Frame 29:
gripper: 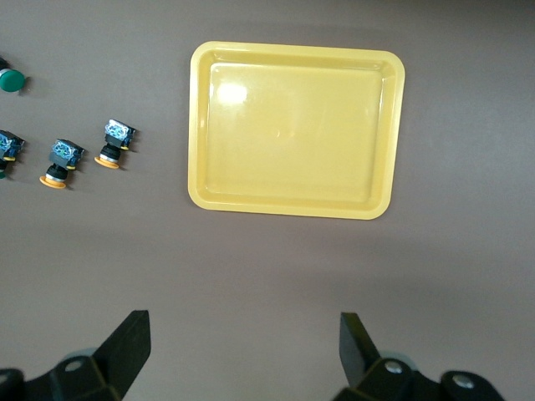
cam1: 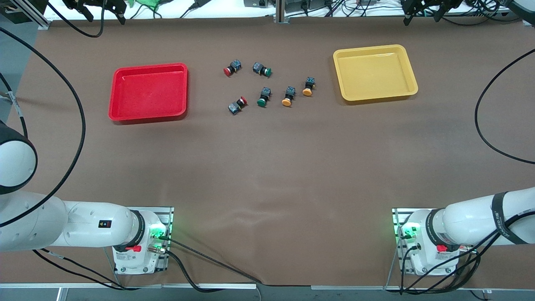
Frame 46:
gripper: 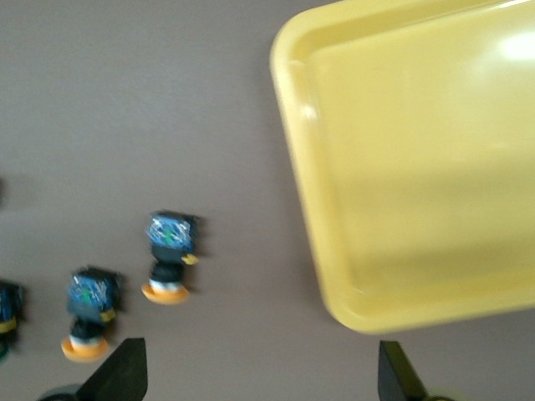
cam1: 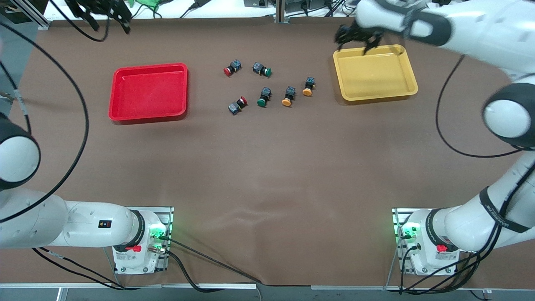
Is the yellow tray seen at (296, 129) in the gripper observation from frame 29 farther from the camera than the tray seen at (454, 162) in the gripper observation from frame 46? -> yes
